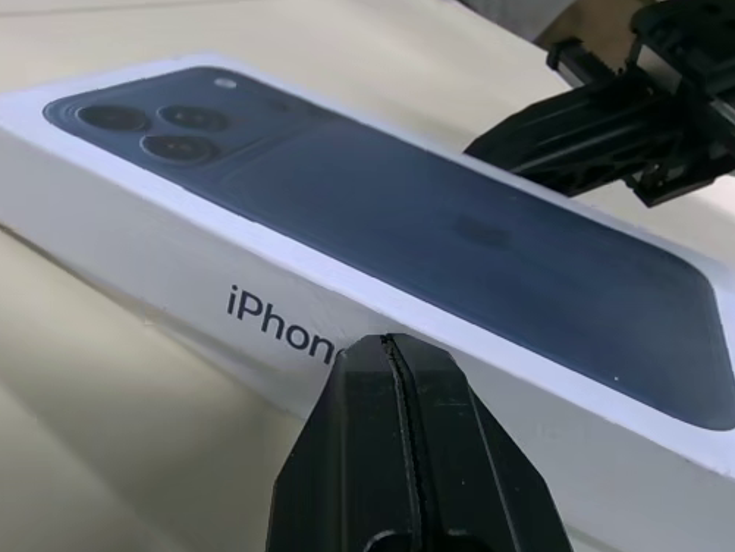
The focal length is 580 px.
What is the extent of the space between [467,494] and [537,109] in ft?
0.502

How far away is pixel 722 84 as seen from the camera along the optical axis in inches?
6.71

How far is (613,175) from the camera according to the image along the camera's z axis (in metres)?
0.191

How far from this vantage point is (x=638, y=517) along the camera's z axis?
97mm

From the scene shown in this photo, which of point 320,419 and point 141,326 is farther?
point 141,326

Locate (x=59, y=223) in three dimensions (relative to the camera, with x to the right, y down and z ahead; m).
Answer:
(-0.069, -0.012, 0.124)

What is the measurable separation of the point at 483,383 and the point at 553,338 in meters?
0.019

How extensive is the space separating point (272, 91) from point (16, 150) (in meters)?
0.082

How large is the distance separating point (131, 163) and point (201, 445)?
0.198ft

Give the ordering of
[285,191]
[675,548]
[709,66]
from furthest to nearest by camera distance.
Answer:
1. [709,66]
2. [285,191]
3. [675,548]

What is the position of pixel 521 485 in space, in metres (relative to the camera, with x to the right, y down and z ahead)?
(0.017, 0.023, 0.064)

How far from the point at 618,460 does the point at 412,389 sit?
0.042 m

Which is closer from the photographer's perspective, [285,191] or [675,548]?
[675,548]

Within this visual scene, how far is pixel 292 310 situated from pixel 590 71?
158 millimetres

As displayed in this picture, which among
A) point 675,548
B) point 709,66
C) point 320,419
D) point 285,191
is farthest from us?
point 709,66

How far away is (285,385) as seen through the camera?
11.8cm

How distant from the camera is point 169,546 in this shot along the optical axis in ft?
0.307

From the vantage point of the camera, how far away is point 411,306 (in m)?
0.103

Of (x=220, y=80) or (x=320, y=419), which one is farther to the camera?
(x=220, y=80)

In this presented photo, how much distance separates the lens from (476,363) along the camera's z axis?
9.6 centimetres

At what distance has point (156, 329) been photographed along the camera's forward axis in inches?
5.02

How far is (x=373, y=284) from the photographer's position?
0.105 metres

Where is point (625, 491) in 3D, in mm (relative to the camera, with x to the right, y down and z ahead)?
(43, 36, 96)
